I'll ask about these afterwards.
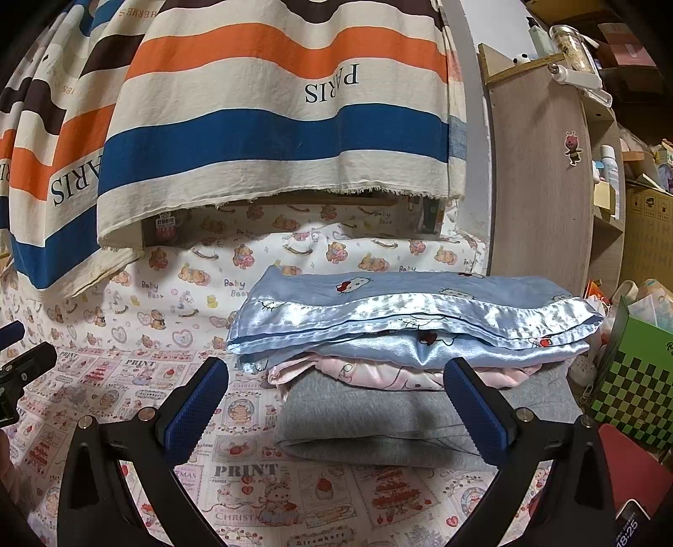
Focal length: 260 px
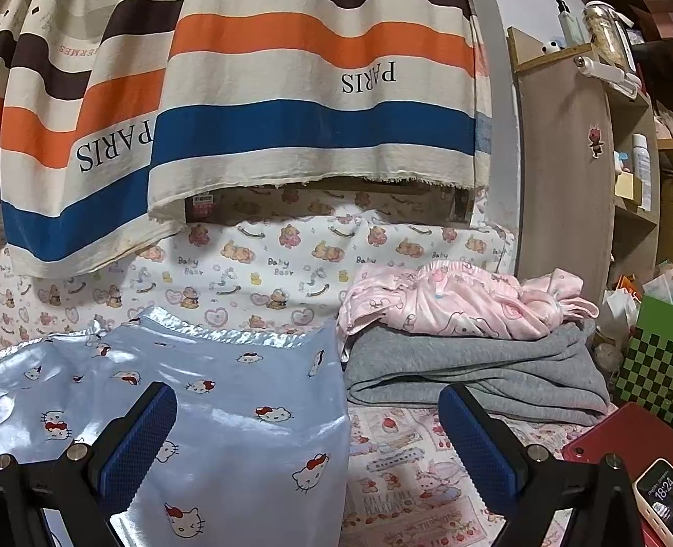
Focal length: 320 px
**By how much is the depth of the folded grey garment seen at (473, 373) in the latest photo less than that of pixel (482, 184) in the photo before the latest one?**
0.149 meters

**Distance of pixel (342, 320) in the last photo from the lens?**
around 0.293 meters

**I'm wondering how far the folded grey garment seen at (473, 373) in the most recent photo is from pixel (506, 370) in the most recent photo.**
around 0.033 meters

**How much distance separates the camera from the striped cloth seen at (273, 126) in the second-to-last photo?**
around 0.273 meters

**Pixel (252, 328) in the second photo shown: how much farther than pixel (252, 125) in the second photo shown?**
around 0.101 meters

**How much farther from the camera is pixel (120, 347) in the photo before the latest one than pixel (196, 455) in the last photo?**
0.113 meters

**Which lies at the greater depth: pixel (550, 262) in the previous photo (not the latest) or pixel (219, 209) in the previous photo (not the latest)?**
pixel (219, 209) in the previous photo (not the latest)

